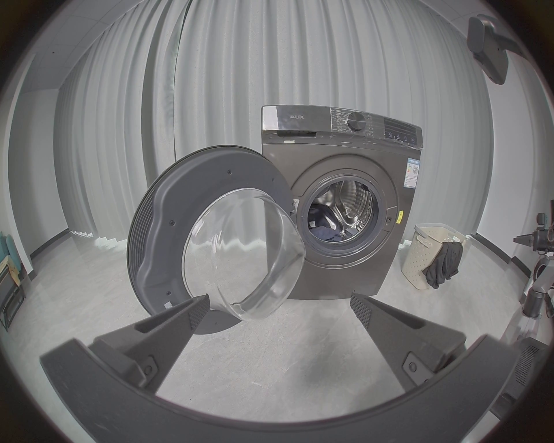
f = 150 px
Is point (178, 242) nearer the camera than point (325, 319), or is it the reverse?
Point (178, 242)
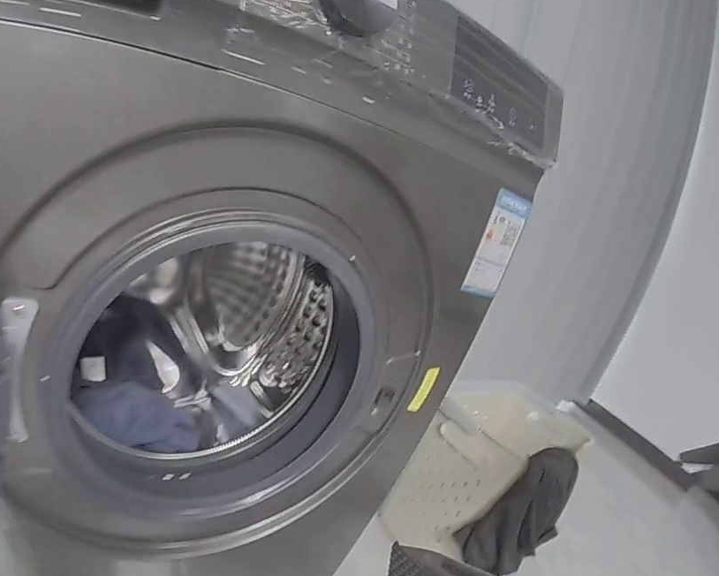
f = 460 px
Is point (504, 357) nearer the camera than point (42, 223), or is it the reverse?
Point (42, 223)
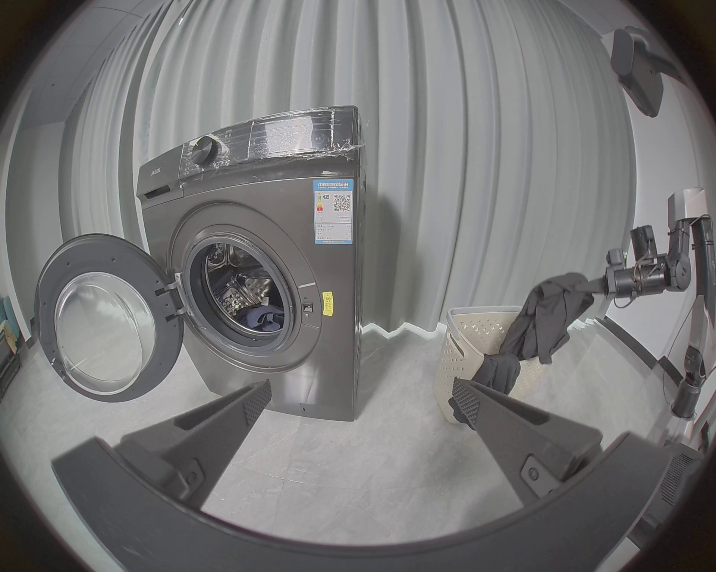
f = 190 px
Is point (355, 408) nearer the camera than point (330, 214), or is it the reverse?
Point (330, 214)
